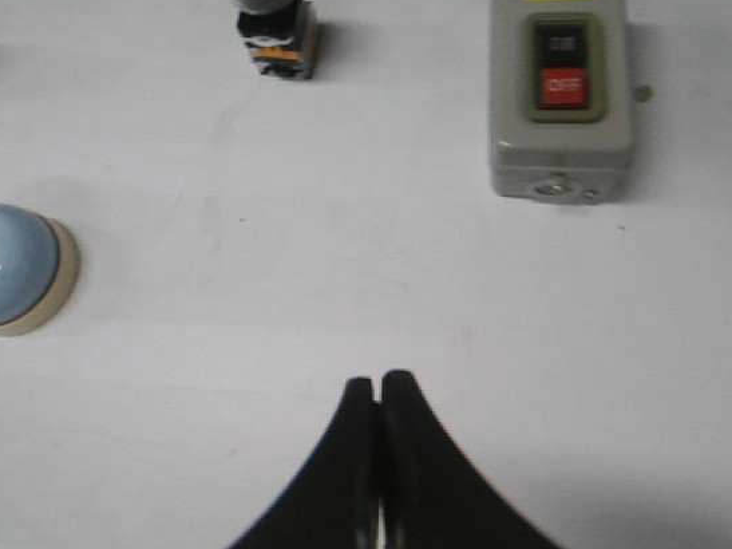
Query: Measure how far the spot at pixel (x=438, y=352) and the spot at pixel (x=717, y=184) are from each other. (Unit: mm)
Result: about 154 millimeters
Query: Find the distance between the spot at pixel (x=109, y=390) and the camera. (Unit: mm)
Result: about 310 millimeters
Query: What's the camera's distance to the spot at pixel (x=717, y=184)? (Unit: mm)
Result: about 309 millimeters
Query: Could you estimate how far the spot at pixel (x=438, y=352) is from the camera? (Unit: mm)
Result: about 299 millimeters
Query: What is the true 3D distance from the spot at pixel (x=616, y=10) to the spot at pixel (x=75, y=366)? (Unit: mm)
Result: about 295 millimeters
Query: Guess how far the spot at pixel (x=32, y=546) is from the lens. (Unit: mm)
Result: about 291 millimeters
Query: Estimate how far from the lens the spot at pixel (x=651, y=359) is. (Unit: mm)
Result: about 288 millimeters
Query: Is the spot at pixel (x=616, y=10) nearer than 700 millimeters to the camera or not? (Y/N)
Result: Y
